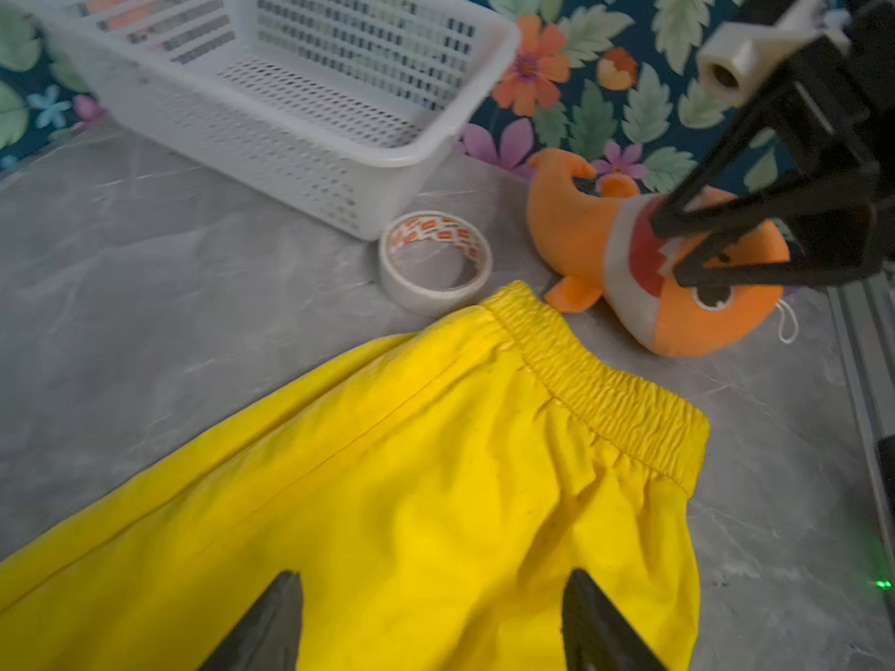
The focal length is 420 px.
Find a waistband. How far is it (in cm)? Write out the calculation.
Location: (633, 412)
Endpoints: (482, 302), (702, 461)
Size in the image = √((702 - 482)² + (461 - 302)²) = 271 px
Physical size ≈ 15.9 cm
Distance from the camera = focal length · physical size / size in the image = 420 · 15.9 / 271 = 24.6 cm
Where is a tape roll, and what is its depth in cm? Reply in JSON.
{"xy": [423, 226], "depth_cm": 36.3}
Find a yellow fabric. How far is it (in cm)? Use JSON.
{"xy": [465, 462], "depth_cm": 23.8}
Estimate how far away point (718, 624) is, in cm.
24.4
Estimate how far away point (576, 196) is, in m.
0.35
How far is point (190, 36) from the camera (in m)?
0.43
